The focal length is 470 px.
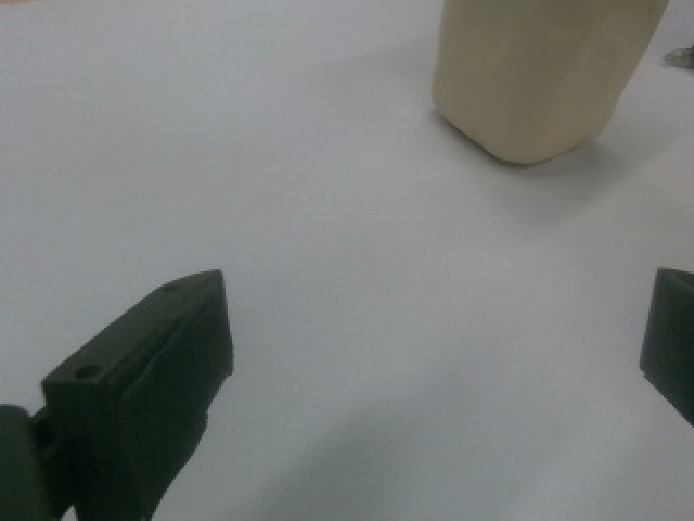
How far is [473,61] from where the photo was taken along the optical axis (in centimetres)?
21.8

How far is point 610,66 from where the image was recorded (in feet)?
0.676

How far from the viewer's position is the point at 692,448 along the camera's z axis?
143 mm

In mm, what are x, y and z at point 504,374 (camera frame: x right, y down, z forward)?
(55, 40, 160)

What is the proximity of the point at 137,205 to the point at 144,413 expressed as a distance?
16.1 cm

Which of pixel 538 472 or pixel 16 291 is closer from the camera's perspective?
pixel 538 472

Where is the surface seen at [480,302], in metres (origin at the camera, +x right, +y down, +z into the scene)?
(0.052, 0.017, 0.181)

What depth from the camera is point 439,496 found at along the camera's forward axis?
134mm

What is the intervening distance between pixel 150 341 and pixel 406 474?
9.5cm

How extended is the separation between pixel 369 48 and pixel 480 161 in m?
0.138

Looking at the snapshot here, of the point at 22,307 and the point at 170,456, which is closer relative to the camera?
the point at 170,456

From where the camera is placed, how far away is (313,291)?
18.3 cm

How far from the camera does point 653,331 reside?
0.083 meters

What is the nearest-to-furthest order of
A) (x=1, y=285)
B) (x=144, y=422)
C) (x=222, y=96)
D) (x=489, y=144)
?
(x=144, y=422) < (x=1, y=285) < (x=489, y=144) < (x=222, y=96)

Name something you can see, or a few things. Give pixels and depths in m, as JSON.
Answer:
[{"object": "cup", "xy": [536, 70], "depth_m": 0.194}]

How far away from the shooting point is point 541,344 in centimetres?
16.9

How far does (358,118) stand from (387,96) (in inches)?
1.23

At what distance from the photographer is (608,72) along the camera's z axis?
0.209 meters
